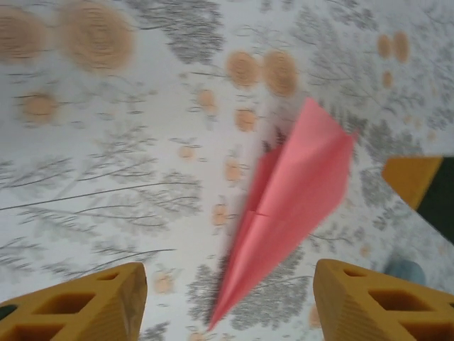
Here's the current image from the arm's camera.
Input: What's the left-right separation from the fingertips to the paper @ <299, 186>? [cm]
Output: 6.1 cm right
Input: Camera-to-paper @ <299, 186> range? [cm]
Output: 23.9 cm
